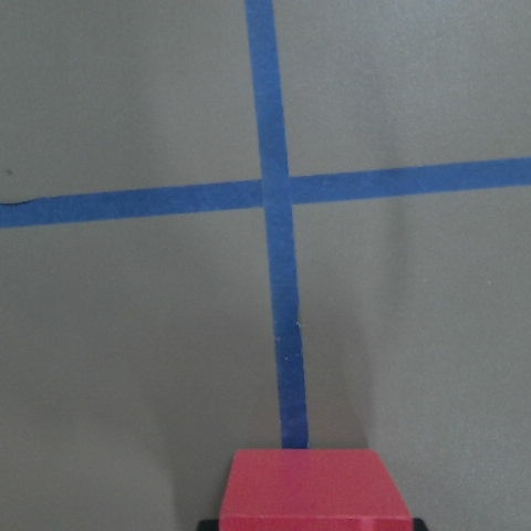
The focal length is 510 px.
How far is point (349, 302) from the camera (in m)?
0.185
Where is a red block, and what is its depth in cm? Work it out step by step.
Pixel: (280, 489)
Edge pixels: (227, 490), (397, 490)
Span in pixels = 397 − 227 = 170 px
True span ≈ 5.0 cm
Distance from the camera = focal length × true span ÷ span in pixels = 510 × 5.0 ÷ 170 = 15.0 cm
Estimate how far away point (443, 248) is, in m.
0.184
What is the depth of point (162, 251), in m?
0.187
